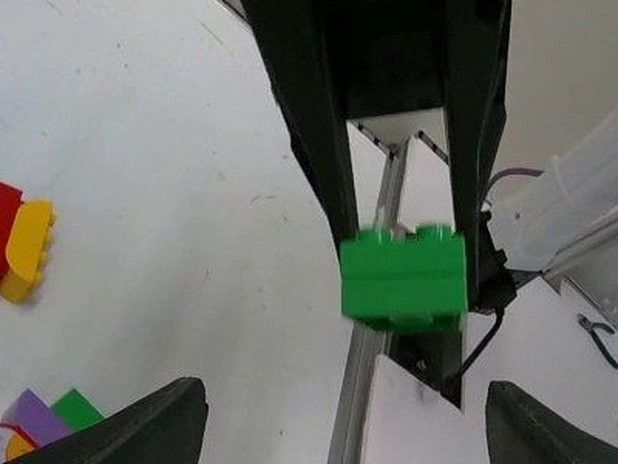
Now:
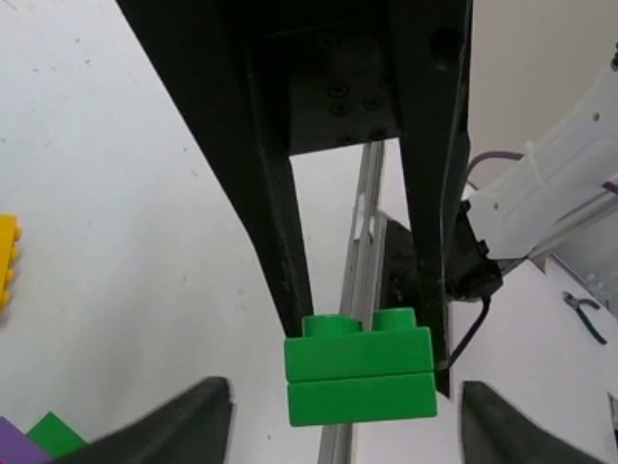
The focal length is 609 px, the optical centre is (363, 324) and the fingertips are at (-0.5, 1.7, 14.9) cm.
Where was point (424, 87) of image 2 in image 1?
[468, 45]
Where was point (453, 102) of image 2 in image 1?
[490, 73]
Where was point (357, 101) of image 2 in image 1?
[408, 72]
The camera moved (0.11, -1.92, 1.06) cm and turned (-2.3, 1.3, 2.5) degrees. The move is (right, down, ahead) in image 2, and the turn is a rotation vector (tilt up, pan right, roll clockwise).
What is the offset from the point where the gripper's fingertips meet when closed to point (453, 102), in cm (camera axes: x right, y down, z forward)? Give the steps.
In image 1: (490, 73)
Lens distortion: small
Without the rotation = (490, 73) rotated by (2.3, -1.3, -2.5) degrees = (466, 40)
Parallax in y = 40 - 102 = -62 px
Pixels from centre = 40 - 324 = -284 px
Depth = (focal length × move down - pixels from centre × move ahead) / parallax = (609 × (-1.92) - (-284) × 1.06) / (-62) = (-1169.28 - (-301.04)) / (-62) = -868.24 / (-62) = 14.0 cm
Right of the camera = (x - centre x) × depth / focal length = (453 - 363) × 14.0 / 609 = 2.1 cm
Down from the camera = (y - centre y) × depth / focal length = (102 - 324) × 14.0 / 609 = -5.1 cm
Offset = (right, down, depth) - fingertips = (2.1, -5.1, 14.0) - (-0.5, 1.7, 14.9) = (2.6, -6.8, -0.9) cm
Between the fingers? no
